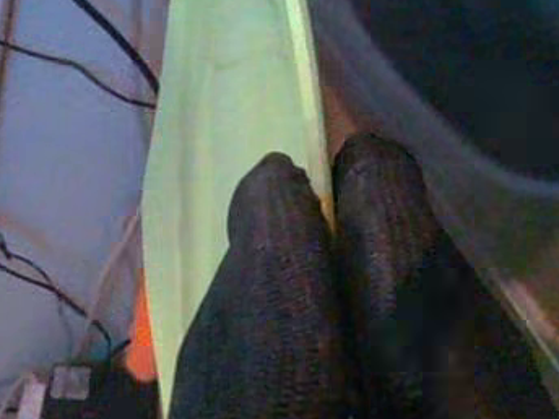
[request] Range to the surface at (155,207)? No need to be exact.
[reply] 0.27 m
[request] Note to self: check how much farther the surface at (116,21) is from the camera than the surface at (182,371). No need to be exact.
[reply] 0.43 m
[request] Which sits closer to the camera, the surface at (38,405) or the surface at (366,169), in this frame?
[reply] The surface at (366,169)
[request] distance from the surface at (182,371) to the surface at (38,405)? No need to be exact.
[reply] 0.63 m
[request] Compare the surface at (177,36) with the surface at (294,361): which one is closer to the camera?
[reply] The surface at (294,361)
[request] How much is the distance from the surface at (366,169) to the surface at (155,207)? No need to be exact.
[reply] 0.19 m
